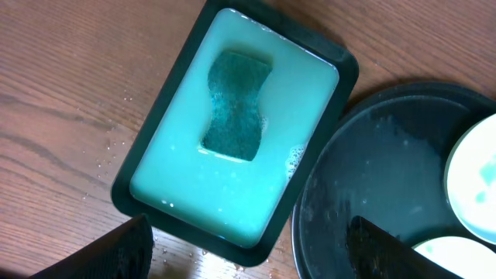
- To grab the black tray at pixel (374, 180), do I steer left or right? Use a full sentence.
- In the photo, the black tray at pixel (374, 180) is found to the right of the gripper.
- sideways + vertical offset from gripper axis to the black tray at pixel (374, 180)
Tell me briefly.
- You'd move 16.4 cm right and 12.1 cm down.
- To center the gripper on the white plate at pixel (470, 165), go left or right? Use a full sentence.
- The lateral correction needed for the white plate at pixel (470, 165) is to the right.
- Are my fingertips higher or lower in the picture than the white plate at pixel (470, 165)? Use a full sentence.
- The fingertips are lower in the picture.
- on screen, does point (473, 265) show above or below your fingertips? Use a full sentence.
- In the picture, point (473, 265) is below the fingertips.
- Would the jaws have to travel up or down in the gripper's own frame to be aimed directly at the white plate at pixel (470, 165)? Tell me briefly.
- Go down.
